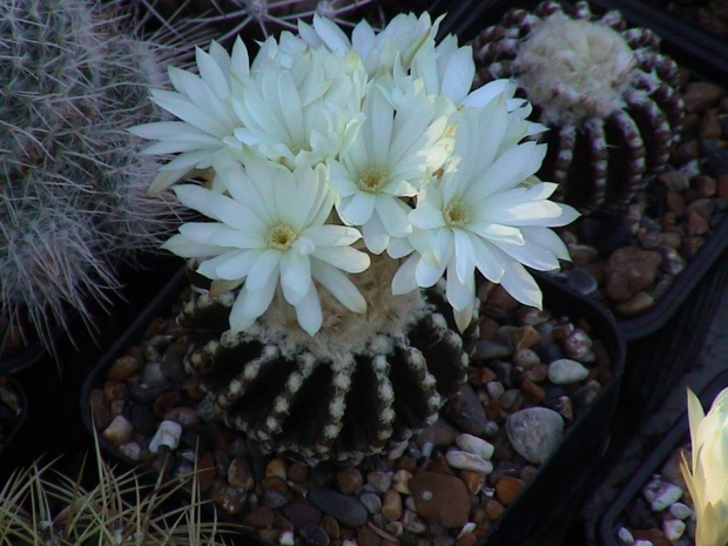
The span of the white pebble at pixel [469, 462] along its longest direction is one centimetre.
To fit around the white flower at pixel [484, 217], the fingers should spread four centimetres.
From the lens, the white pebble at pixel [469, 462] is about thirty-five centimetres away.
To grasp the brown pebble at pixel [440, 498], the gripper must open about one centimetre.
The estimated length of the cactus at pixel [330, 369] is six centimetres.
End to end, the cluster of white flowers spans about nine centimetres.
